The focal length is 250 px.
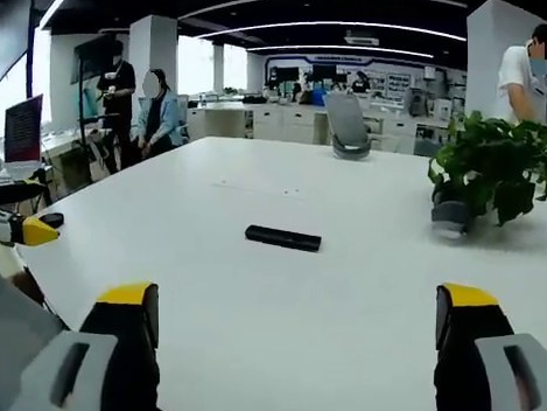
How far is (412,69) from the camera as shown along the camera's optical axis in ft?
13.00

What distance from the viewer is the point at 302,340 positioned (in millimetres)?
286

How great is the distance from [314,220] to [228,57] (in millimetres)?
5440

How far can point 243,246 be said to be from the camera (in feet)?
1.55

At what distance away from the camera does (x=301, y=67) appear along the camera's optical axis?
4.61 metres

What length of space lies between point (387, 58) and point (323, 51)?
4.629ft

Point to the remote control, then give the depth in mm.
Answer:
(283, 237), 478 mm

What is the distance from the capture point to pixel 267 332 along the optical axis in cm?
30.0

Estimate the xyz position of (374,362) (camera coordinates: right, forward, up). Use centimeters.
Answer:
(11.7, 24.1, -19.9)

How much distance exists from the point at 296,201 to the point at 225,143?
0.76 metres

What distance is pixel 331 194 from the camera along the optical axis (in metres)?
0.67

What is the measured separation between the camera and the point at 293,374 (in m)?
0.24

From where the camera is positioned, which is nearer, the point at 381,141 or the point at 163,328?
the point at 163,328

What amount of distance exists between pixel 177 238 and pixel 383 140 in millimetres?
2455

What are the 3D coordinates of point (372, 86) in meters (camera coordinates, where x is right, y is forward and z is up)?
(2.000, 4.295, 2.393)

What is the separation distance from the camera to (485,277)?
31.8 centimetres

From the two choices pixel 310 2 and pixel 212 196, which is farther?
pixel 310 2

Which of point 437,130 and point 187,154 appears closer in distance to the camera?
point 187,154
